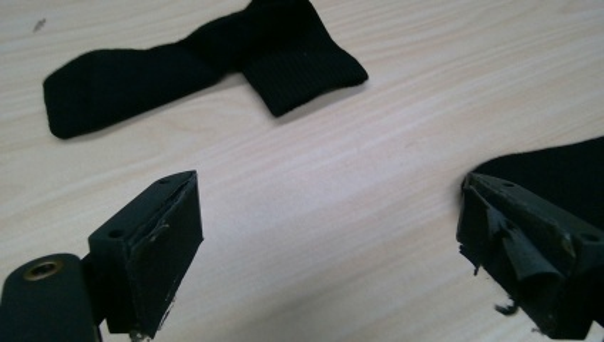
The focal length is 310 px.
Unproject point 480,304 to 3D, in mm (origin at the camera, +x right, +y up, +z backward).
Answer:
(82, -61, -140)

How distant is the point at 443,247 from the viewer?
6.03 inches

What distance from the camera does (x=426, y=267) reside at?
0.148 meters

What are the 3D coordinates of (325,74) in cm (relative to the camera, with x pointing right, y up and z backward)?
(1.5, 6.0, -19.4)

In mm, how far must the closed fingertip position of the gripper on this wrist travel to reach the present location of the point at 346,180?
59

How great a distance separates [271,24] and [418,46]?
4.33 inches

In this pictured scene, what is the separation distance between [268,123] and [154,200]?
11.9 cm

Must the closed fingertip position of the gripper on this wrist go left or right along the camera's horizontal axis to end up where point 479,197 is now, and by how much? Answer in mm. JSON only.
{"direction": "right", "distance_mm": 39}

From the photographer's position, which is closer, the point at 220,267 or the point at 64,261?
the point at 64,261

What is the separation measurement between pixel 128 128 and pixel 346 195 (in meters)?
0.135

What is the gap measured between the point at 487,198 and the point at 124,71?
0.205 meters

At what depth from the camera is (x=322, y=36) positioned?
8.58 inches

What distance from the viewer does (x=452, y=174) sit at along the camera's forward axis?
174mm

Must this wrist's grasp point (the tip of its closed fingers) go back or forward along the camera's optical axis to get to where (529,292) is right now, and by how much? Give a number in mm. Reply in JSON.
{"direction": "back", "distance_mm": 45}

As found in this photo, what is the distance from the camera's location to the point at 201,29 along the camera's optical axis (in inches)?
7.93

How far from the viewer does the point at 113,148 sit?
17.7cm

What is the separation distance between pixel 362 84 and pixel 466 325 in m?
0.149

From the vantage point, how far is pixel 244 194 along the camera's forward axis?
6.49 inches

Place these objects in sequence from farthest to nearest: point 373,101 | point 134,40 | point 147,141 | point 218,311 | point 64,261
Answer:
point 134,40 → point 373,101 → point 147,141 → point 218,311 → point 64,261

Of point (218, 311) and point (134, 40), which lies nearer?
point (218, 311)

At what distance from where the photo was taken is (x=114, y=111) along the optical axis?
184 mm

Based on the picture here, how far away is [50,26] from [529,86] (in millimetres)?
348

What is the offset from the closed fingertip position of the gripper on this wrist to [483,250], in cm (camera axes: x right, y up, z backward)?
(3.9, -1.4, 3.1)

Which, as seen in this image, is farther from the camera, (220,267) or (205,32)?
(205,32)

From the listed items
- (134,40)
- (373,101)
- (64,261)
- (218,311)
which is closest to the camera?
(64,261)

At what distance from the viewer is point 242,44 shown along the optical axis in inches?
7.77

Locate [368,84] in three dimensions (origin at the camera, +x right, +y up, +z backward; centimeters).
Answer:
(4.4, 5.8, -20.7)
